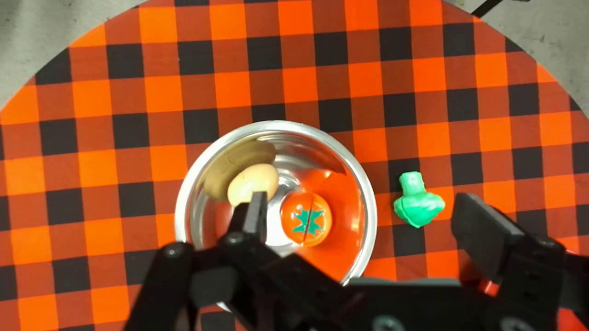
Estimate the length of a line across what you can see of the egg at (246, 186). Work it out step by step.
Real size ≈ 6.2 cm
Endpoints: (227, 191), (278, 179)
Size in pixels = sqrt((278 - 227)^2 + (191 - 179)^2) = 52 px
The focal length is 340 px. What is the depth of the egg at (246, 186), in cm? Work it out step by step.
Distance = focal length * real size / size in pixels = 340 * 6.2 / 52 = 40.5 cm
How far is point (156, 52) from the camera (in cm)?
40.3
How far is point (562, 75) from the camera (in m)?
1.28
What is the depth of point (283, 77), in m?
0.41
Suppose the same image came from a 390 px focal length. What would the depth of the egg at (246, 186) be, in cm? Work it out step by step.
Distance = focal length * real size / size in pixels = 390 * 6.2 / 52 = 46.5 cm
